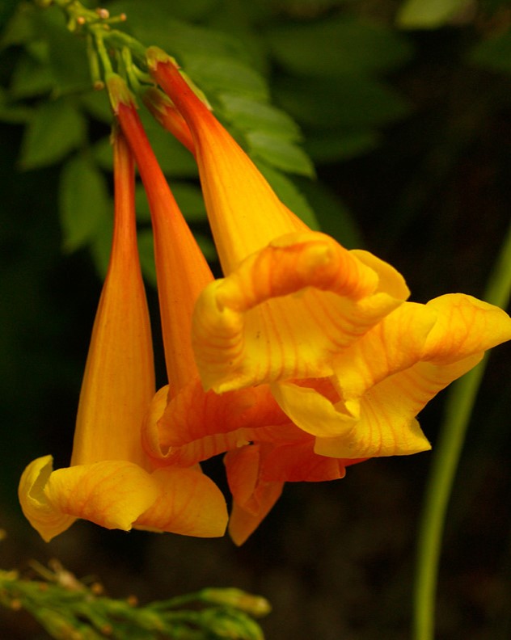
Operator: What is the direct line distance between the flower tube at pixel (119, 416) and the yellow petal lobe at pixel (289, 311) in m? Use a full sentence.
Robot: Between the flower tube at pixel (119, 416) and the yellow petal lobe at pixel (289, 311), the distance is 0.027 meters.
Operator: From the camera's viewpoint, is the spot at pixel (223, 103) closer in than the yellow petal lobe at pixel (289, 311)? Yes or no?
Robot: No.
Operator: Let me know the depth of the flower tube at pixel (119, 416). Measure in m. Use a full sentence.
Robot: Relative to the camera, the flower tube at pixel (119, 416) sits at a depth of 0.140 meters.
Operator: Estimate how far from the lens the spot at pixel (29, 77) is. Measure in m. Use a full sentence.
Robot: The spot at pixel (29, 77) sits 0.182 meters from the camera.
Operator: Need depth of the spot at pixel (113, 482) from the camera. Measure in m. Use a full sentence.
Robot: Relative to the camera, the spot at pixel (113, 482) sits at a depth of 0.132 meters.
Operator: Let me check the distance from the spot at pixel (223, 103) to the spot at pixel (220, 44). Measure in m. Use a full sentence.
Robot: The estimated distance from the spot at pixel (220, 44) to the spot at pixel (223, 103) is 0.020 meters.
Operator: the depth at the spot at pixel (220, 44) in m? Use a full sentence.
Robot: The camera sees the spot at pixel (220, 44) at a depth of 0.177 meters.
Operator: In three-dimensional space, how far apart are the spot at pixel (113, 482) and the spot at pixel (29, 77) in m? Use a full sentence.
Robot: From the spot at pixel (113, 482) to the spot at pixel (29, 77) it is 0.079 meters.
